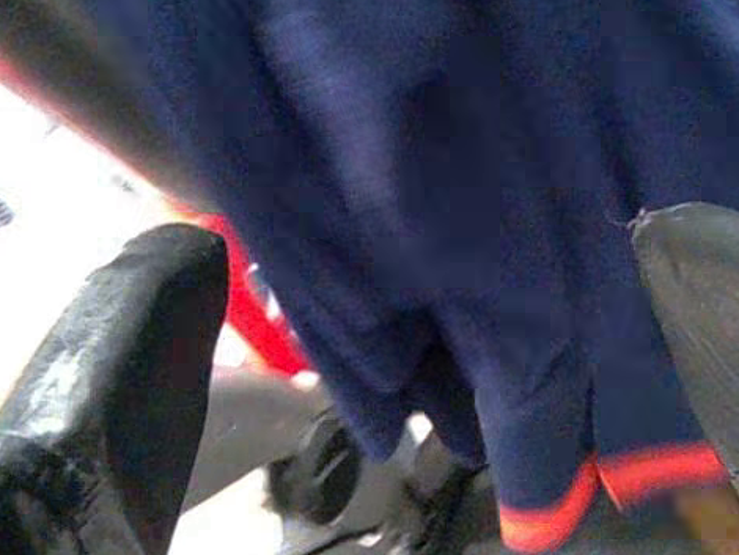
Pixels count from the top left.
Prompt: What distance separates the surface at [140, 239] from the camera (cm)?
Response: Around 8.0 cm.

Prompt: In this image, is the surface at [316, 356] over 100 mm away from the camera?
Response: Yes

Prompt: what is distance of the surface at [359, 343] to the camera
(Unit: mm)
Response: It's 178 mm away.

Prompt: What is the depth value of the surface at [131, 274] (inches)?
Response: The camera is 2.9 in from the surface at [131, 274].

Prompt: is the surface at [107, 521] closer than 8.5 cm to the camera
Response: Yes

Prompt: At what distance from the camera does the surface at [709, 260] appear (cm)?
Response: The depth is 7.9 cm.

